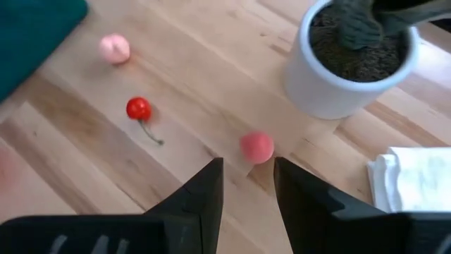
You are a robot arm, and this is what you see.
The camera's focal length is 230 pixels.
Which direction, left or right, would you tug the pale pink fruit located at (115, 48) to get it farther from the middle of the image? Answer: left
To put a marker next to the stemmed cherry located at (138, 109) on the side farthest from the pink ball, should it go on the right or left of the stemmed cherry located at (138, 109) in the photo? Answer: left
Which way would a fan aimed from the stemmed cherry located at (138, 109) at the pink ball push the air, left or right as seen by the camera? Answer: right
